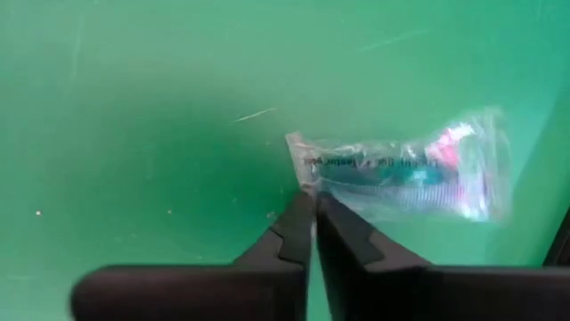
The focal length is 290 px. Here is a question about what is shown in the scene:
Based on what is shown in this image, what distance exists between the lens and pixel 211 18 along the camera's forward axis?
8.5cm

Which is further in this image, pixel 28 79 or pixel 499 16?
pixel 499 16

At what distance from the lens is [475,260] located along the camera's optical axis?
4.72 inches

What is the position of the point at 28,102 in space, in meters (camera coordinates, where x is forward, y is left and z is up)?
(0.077, 0.069, 0.015)

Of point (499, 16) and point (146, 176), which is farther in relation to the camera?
point (499, 16)

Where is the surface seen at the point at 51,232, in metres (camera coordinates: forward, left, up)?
(0.082, 0.067, -0.021)

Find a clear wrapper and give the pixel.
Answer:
(402, 174)

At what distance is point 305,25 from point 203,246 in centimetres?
7.8

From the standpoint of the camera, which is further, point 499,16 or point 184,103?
point 499,16

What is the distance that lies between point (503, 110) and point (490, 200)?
0.036 metres

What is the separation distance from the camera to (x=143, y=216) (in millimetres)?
88

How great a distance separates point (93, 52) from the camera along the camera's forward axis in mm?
79

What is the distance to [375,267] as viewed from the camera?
5.8 centimetres

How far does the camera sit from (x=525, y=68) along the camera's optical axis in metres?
0.114

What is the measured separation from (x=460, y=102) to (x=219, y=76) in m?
0.089

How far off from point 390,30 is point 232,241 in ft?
0.291

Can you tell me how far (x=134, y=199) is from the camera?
86 millimetres

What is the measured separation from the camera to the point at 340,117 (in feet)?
0.322
